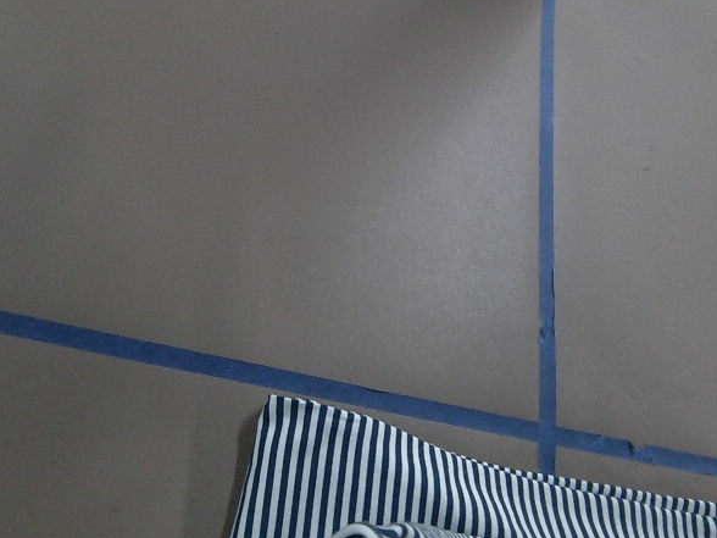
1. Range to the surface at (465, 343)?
30.4cm
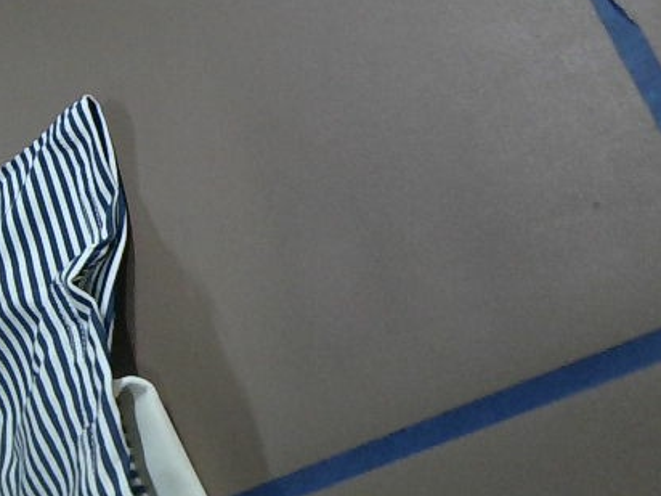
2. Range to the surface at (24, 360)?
32.9cm
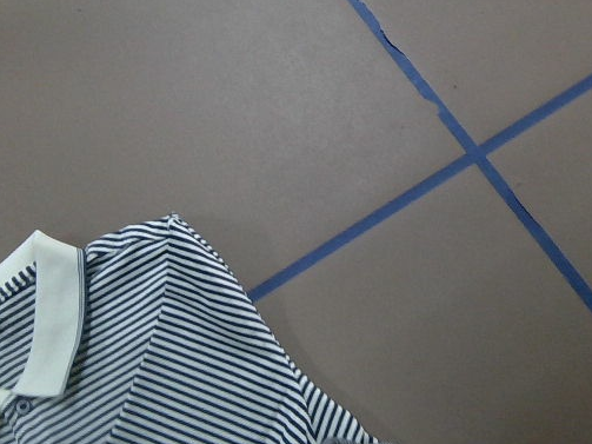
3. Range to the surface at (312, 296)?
40.7cm
